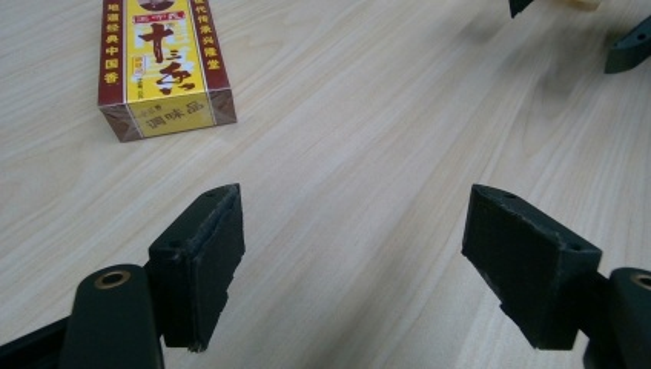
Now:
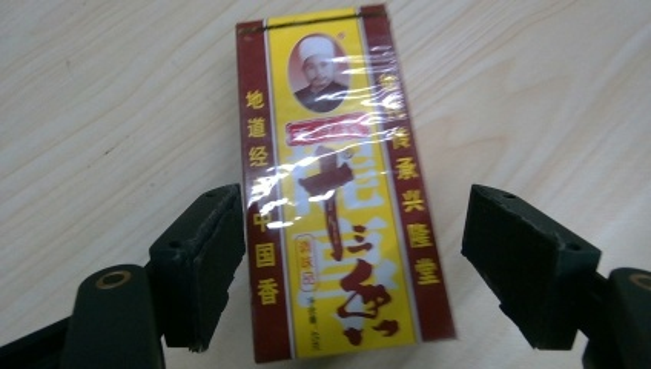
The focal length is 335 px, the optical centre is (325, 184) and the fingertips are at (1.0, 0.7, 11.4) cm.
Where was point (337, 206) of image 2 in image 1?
[161, 43]
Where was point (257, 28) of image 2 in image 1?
out of view
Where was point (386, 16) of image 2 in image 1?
out of view
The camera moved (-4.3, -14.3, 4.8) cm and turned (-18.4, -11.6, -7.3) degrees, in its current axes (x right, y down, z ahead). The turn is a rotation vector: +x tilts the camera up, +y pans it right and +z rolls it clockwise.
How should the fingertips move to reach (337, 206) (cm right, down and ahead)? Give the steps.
Same point in image 1: (161, 43)
Lens distortion: small
With the camera's turn undone = (161, 43) rotated by (18.4, 11.6, 7.3) degrees = (241, -111)
Parallax in y = -111 − 206 = -317 px
Pixels from centre = -111 − 184 = -295 px
Depth = (focal length × move down − pixels from centre × move ahead) ÷ parallax = (335 × (-14.3) − (-295) × 4.8) ÷ (-317) = (-4790.5 − (-1416)) ÷ (-317) = -3374.5 ÷ (-317) = 10.6 cm
Right of the camera = (x − centre x) × depth ÷ focal length = (337 − 325) × 10.6 ÷ 335 = 0.4 cm
Down from the camera = (y − centre y) × depth ÷ focal length = (206 − 184) × 10.6 ÷ 335 = 0.7 cm
Offset = (right, down, depth) − fingertips = (0.4, 0.7, 10.6) − (1.0, 0.7, 11.4) = (-0.6, 0.0, -0.8) cm
Between the fingers? yes
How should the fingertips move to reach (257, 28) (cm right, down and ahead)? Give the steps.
Same point in image 1: out of view, so can't triangulate
Depth ≈ 12.6 cm
Right of the camera = (x − centre x) × depth ÷ focal length = (257 − 325) × 12.6 ÷ 335 = -2.6 cm
Down from the camera = (y − centre y) × depth ÷ focal length = (28 − 184) × 12.6 ÷ 335 = -5.9 cm
Offset = (right, down, depth) − fingertips = (-2.6, -5.9, 12.6) − (1.0, 0.7, 11.4) = (-3.6, -6.6, 1.2) cm
Between the fingers? no
